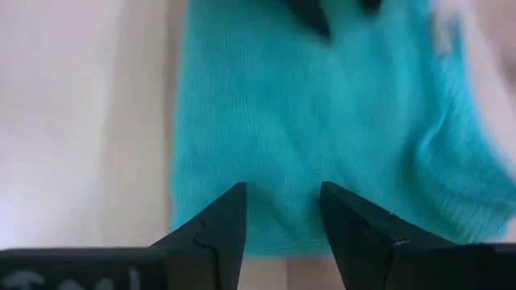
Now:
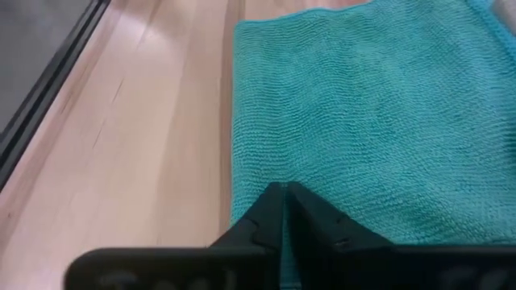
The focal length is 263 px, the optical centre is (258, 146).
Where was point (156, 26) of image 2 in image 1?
out of view
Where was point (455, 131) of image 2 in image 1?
[378, 144]
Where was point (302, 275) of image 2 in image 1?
on the gripper
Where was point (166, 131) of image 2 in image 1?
[102, 116]
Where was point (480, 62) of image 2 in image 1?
[411, 77]
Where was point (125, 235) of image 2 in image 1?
[64, 234]
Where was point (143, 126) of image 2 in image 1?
[73, 107]
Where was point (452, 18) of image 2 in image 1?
[399, 24]
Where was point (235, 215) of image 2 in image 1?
[179, 217]
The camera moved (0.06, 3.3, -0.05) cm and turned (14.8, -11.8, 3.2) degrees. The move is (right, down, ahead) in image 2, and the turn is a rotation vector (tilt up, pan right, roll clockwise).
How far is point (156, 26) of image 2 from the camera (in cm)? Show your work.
In image 1: out of view, so can't triangulate
Depth ≈ 21.6 cm
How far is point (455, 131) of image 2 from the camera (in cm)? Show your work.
In image 1: (378, 144)
Lens distortion: small
Corrected for the turn = (378, 144) rotated by (-14.8, 11.8, -3.2) degrees = (459, 208)
Shift in y = 208 − 131 = 77 px
Pixels from centre = 208 − 146 = 62 px
Depth = (focal length × move down − pixels from centre × move ahead) / shift = (263 × 3.3 − 62 × (-0.05)) / 77 = (867.9 − (-3.1)) / 77 = 871 / 77 = 11.3 cm
